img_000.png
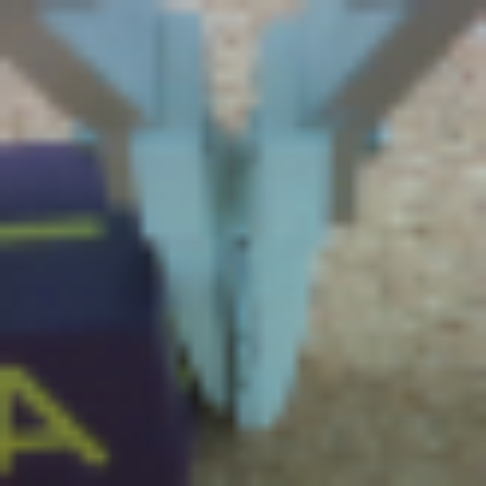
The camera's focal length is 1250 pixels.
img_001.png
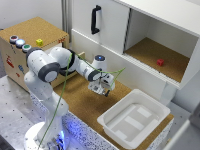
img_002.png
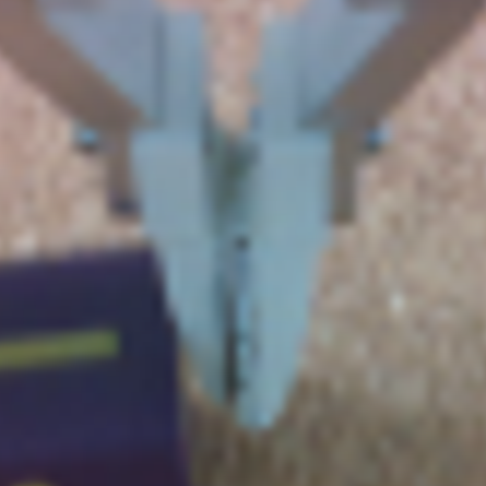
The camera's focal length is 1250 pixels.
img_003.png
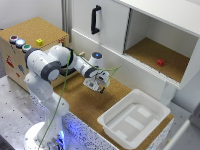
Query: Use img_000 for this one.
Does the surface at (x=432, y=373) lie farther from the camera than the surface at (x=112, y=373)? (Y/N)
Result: Y
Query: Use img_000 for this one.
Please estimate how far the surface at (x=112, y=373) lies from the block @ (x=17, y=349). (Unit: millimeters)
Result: About 13 millimeters.
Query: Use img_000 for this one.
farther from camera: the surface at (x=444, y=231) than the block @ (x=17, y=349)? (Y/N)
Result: Y
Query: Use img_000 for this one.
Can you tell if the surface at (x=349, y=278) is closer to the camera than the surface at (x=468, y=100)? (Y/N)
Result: Y
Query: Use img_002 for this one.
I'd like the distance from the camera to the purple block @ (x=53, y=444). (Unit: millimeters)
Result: Looks like 151 millimeters.
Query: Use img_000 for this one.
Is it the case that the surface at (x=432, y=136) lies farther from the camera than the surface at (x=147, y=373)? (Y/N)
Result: Y
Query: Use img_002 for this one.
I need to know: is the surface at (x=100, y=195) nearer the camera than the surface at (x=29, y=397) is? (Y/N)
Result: N
